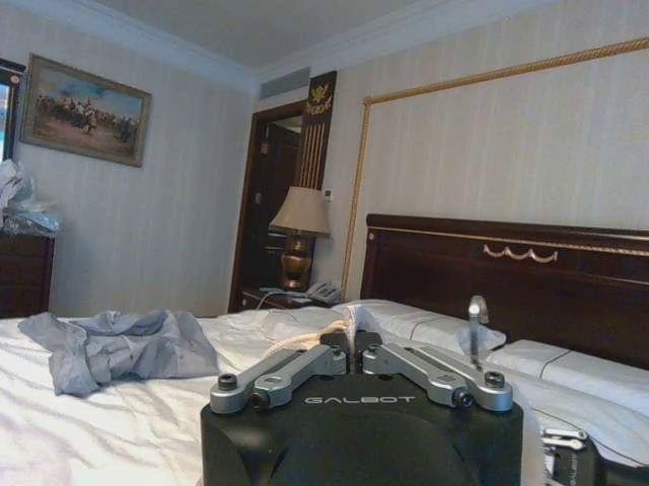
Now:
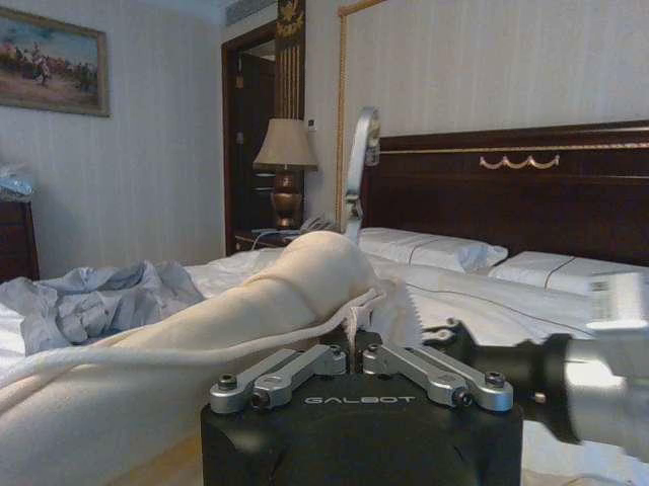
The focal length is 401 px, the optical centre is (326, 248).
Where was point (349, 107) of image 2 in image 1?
[365, 184]
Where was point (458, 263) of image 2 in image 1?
[458, 344]
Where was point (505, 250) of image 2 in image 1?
[503, 336]
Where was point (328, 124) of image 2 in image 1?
[343, 197]
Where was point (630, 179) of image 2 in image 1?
[623, 282]
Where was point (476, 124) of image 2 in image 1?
[482, 214]
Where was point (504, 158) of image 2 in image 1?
[506, 248]
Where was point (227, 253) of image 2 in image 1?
[230, 308]
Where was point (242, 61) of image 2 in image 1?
[270, 129]
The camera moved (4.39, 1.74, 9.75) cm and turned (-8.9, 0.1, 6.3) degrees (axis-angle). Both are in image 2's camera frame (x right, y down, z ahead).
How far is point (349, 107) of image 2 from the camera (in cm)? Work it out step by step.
In image 1: (365, 184)
Lens distortion: small
With the camera's turn undone = (365, 184) rotated by (8.9, -0.1, -6.3) degrees = (355, 114)
Shift in y = 114 - 107 = 7 px, too small to triangulate
Depth ≈ 250.6 cm
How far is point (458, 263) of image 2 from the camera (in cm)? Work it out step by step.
In image 1: (458, 344)
Lens distortion: small
With the camera's turn undone = (458, 344) rotated by (8.9, -0.1, -6.3) degrees = (461, 266)
Shift in x = 461 - 458 = 3 px, too small to triangulate
Depth ≈ 161.9 cm
